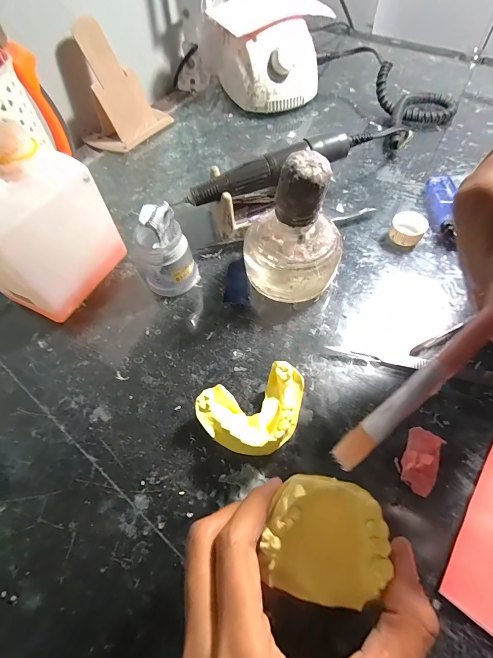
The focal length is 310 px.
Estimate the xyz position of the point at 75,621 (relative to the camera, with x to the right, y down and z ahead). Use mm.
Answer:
(-91, 155, 167)

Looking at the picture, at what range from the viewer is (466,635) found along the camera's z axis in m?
0.16

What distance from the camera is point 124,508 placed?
0.633ft

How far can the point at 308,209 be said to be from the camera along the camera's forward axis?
7.97 inches

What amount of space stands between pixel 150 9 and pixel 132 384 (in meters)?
0.47

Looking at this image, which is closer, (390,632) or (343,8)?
(390,632)

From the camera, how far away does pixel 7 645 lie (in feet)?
0.53

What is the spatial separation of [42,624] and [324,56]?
2.032 ft

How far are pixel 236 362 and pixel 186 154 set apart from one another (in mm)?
282

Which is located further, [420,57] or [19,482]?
[420,57]

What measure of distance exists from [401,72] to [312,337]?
449 millimetres

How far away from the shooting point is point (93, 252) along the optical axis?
24.9cm

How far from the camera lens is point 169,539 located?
184mm

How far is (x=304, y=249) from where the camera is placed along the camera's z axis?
225 mm

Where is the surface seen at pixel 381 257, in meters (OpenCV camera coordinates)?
(0.120, -0.064, 0.280)

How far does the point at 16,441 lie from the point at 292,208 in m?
0.24

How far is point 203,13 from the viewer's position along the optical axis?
14.89 inches

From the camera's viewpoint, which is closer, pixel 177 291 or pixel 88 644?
pixel 88 644

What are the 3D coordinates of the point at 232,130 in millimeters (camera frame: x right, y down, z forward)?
(-18, -248, 394)

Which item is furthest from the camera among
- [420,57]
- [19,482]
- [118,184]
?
[420,57]

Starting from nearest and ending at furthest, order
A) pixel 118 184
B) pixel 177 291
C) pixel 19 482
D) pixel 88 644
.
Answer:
pixel 88 644, pixel 19 482, pixel 177 291, pixel 118 184

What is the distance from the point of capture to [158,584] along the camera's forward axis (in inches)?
6.77

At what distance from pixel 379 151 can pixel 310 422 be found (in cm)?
31.6
